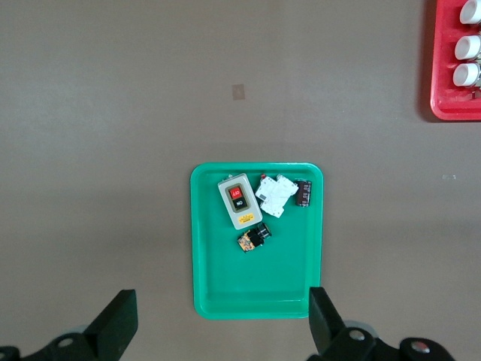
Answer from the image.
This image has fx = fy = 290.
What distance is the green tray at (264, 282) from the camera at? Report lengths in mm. roughly 632 millimeters
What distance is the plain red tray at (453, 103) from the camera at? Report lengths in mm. roughly 587 millimeters
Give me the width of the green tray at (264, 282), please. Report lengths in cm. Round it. roughly 27 centimeters
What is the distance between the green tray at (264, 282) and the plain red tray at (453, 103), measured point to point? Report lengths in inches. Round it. roughly 21 inches
